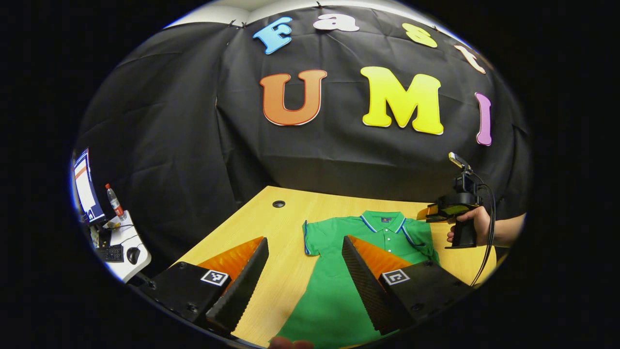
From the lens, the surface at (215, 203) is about 67.8 cm away.
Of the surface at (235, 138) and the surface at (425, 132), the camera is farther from the surface at (235, 138).
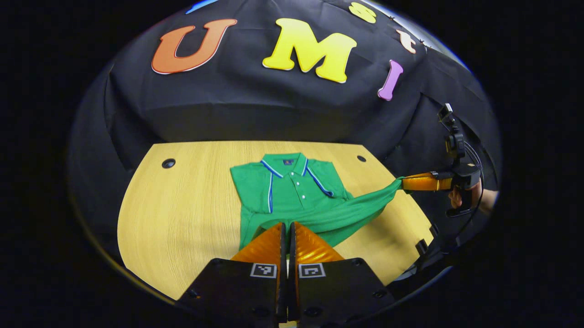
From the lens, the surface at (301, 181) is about 44.8 cm away.
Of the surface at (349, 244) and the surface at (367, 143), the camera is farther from the surface at (367, 143).
